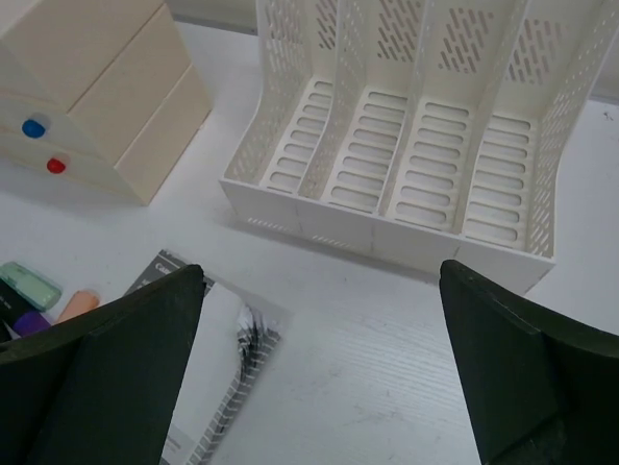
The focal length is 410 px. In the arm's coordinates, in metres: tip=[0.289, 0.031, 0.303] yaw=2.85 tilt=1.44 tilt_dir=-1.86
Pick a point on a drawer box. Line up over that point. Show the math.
Drawer box: pixel (70, 17)
Going straight down, the gripper lands at: (344, 399)
Error right in the picture ≈ -0.216 m
Error up in the picture ≈ 0.262 m
Picture right, in the arm's axes = (cos(yaw), sin(yaw)) = (cos(2.85), sin(2.85)) = (-0.958, 0.287)
Picture up, in the arm's axes = (-sin(yaw), cos(yaw)) = (-0.287, -0.958)
Move = error right * picture right + error up * picture up = -0.216 * (-0.958, 0.287) + 0.262 * (-0.287, -0.958) = (0.132, -0.313) m
New position = tip + move = (0.289, 0.031) + (0.132, -0.313) = (0.421, -0.282) m
Length of the move = sqrt(0.132^2 + (-0.313)^2) = 0.340 m
Lined up to begin with (within 0.02 m)? 0.340 >= 0.02, so no
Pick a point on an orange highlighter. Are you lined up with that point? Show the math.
Orange highlighter: pixel (84, 300)
Going straight down, the gripper lands at: (344, 399)
Error right in the picture ≈ -0.274 m
Error up in the picture ≈ 0.098 m
Picture right, in the arm's axes = (cos(yaw), sin(yaw)) = (cos(2.85), sin(2.85)) = (-0.958, 0.287)
Picture up, in the arm's axes = (-sin(yaw), cos(yaw)) = (-0.287, -0.958)
Move = error right * picture right + error up * picture up = -0.274 * (-0.958, 0.287) + 0.098 * (-0.287, -0.958) = (0.234, -0.173) m
New position = tip + move = (0.289, 0.031) + (0.234, -0.173) = (0.523, -0.142) m
Length of the move = sqrt(0.234^2 + (-0.173)^2) = 0.291 m
Lined up (within 0.02 m)? 0.291 >= 0.02, so no
